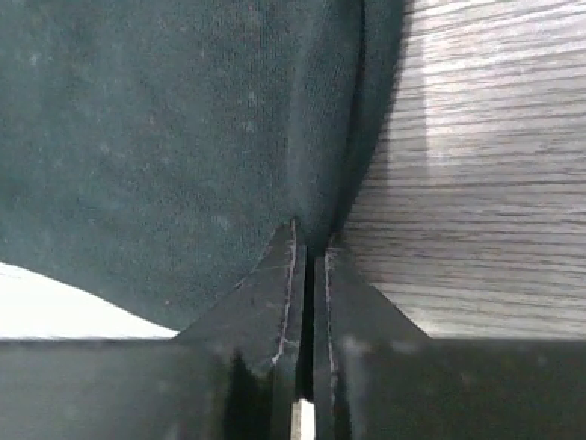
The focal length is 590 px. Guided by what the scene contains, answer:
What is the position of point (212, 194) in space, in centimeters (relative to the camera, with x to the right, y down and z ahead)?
(-2.2, -0.7, 16.3)

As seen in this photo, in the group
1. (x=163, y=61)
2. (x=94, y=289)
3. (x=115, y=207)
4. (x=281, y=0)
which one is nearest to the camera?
(x=281, y=0)

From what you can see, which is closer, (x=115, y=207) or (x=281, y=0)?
(x=281, y=0)

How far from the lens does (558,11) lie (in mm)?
104

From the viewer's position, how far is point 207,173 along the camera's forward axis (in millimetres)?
162

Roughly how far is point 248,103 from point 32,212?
116mm

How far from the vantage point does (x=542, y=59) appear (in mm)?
108

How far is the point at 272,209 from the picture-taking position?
15.1cm

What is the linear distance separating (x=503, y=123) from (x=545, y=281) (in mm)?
34

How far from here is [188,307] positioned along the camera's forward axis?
18.1cm

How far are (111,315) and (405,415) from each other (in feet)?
0.675

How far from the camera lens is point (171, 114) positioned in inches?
6.44

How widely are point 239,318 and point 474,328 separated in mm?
67

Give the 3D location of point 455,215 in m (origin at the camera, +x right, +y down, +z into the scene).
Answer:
(0.036, -0.001, 0.129)

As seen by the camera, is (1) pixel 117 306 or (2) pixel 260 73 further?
(1) pixel 117 306

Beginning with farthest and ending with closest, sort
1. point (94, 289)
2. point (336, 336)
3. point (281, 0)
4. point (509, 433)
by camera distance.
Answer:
point (94, 289) → point (281, 0) → point (336, 336) → point (509, 433)

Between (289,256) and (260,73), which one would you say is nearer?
(289,256)

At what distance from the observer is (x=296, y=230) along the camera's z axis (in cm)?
13.9

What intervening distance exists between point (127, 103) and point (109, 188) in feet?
0.099

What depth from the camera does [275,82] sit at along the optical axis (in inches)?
5.49

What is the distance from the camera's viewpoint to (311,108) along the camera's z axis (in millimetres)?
132

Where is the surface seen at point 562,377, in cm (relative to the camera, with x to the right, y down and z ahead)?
(1.5, 0.9, 3.3)

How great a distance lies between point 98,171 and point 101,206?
12mm
